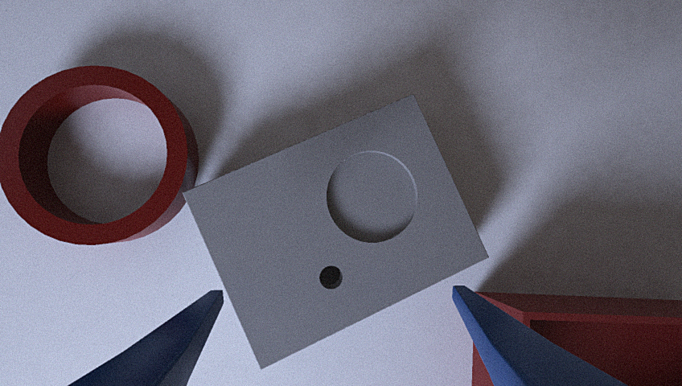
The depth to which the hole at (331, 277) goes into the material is 0.6 inches.
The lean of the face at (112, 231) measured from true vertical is 90 deg.
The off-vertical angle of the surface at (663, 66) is 90 deg.
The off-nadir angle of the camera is 7 deg.
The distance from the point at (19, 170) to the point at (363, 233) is 7.3 inches.
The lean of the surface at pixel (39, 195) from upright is 0 deg.
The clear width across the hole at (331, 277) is 0.5 inches.
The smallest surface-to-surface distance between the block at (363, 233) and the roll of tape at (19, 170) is 0.2 inches.
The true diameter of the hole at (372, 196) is 2.0 inches.
